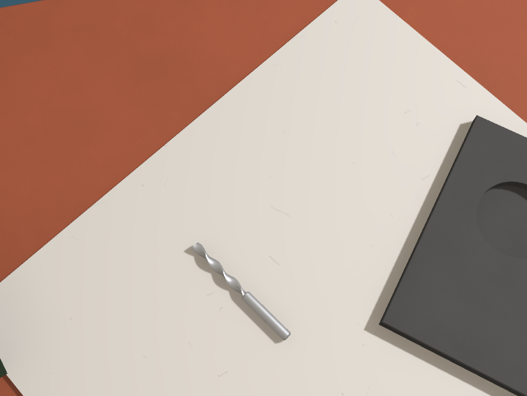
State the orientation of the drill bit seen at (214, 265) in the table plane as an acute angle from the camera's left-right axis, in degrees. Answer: 45
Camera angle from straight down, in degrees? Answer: 20
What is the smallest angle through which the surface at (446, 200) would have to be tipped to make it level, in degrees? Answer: 0
